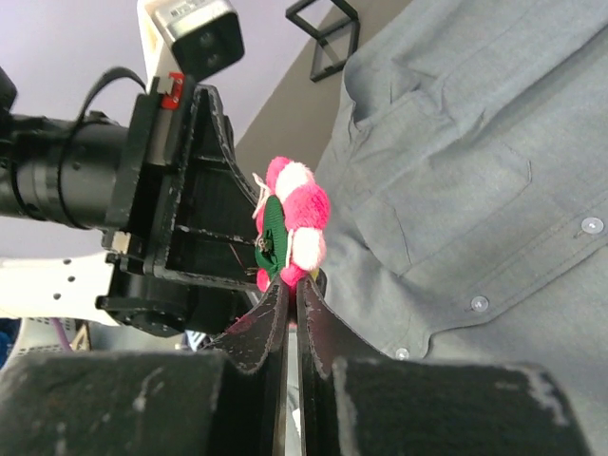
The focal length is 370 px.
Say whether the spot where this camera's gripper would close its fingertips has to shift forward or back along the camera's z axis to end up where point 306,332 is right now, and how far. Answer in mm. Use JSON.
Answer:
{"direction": "back", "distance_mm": 59}

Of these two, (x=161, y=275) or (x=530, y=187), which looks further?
(x=530, y=187)

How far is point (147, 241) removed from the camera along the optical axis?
0.173 metres

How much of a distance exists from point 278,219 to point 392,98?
0.945 feet

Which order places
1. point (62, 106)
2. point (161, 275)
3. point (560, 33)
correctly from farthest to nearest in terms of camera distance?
point (62, 106), point (560, 33), point (161, 275)

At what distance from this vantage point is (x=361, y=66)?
437mm

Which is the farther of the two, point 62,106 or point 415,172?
point 62,106

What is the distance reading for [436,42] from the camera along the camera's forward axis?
0.372m

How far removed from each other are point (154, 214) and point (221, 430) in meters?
0.160

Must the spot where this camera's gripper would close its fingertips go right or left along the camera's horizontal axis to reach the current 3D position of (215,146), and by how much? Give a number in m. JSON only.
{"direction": "left", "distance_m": 0.041}

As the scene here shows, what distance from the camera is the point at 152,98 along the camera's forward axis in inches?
6.88

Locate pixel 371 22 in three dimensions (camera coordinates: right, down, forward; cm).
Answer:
(8.7, -26.8, 47.3)

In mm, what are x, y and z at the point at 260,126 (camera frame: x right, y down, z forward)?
(-66, -160, 570)

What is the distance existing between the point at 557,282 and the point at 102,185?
0.928 feet

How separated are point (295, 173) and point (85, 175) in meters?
0.107

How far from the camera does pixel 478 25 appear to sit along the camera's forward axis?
0.353m

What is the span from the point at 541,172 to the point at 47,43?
0.585 meters

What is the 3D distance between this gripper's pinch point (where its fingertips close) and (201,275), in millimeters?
53

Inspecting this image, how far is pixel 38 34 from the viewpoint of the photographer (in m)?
0.470

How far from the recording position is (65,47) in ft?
1.600

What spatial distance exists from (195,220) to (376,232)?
0.192 m

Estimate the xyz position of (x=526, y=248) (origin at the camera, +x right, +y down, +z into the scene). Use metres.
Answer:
(0.160, 0.012, 0.265)

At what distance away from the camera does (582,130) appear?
0.878ft

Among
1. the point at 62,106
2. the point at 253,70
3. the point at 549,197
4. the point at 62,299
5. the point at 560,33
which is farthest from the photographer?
the point at 253,70

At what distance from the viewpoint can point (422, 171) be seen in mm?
327

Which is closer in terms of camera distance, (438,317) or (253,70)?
(438,317)

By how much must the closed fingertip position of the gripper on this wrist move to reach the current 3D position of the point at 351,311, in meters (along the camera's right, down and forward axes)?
(0.047, 0.053, 0.193)
